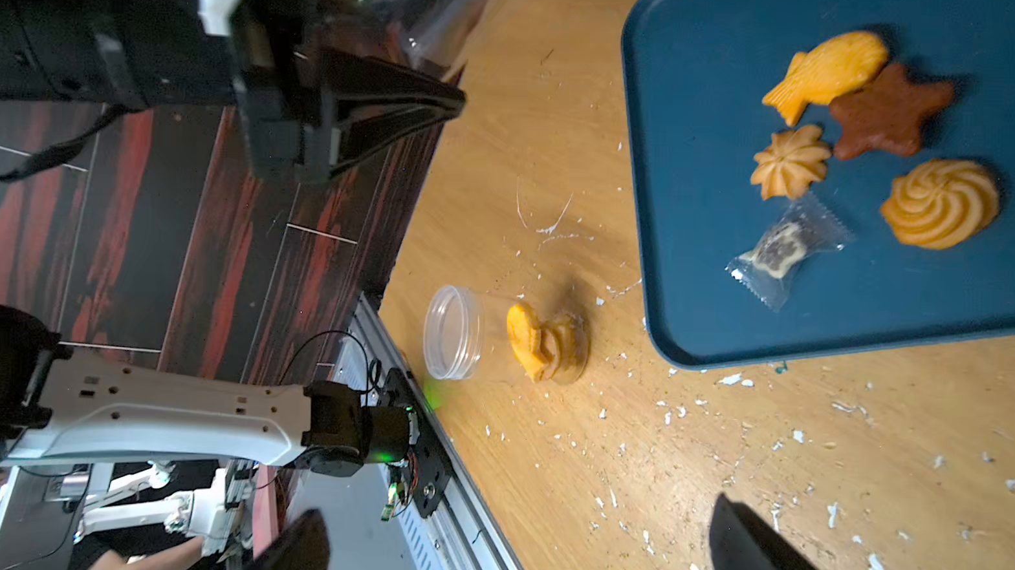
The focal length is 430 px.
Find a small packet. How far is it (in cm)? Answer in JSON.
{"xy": [807, 231], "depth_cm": 25.1}
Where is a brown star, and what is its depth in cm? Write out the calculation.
Location: (884, 112)
Endpoints: (890, 65), (894, 153)
Size in the image = √((894 - 890)² + (153 - 65)²) = 88 px
Actual size ≈ 4.8 cm
Distance = focal length · actual size / size in the image = 430 · 4.8 / 88 = 23.5 cm
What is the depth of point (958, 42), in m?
0.220
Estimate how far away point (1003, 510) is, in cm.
18.3
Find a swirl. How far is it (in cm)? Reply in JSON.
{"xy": [940, 207], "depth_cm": 20.6}
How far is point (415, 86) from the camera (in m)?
0.194
